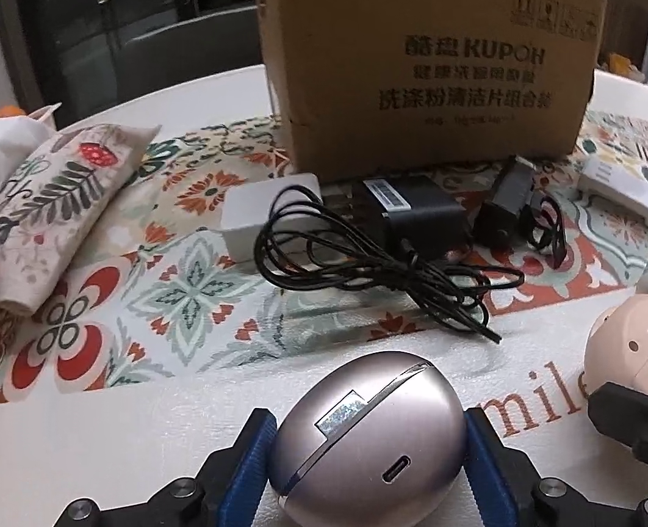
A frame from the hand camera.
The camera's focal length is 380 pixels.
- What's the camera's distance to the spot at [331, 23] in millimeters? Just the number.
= 166
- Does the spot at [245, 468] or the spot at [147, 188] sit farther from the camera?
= spot at [147, 188]
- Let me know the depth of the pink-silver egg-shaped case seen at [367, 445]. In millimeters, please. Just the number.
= 88
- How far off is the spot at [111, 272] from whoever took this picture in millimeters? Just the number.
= 211
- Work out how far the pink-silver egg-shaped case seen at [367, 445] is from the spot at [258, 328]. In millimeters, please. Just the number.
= 89
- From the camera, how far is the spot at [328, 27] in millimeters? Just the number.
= 167
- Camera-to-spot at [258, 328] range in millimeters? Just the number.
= 165
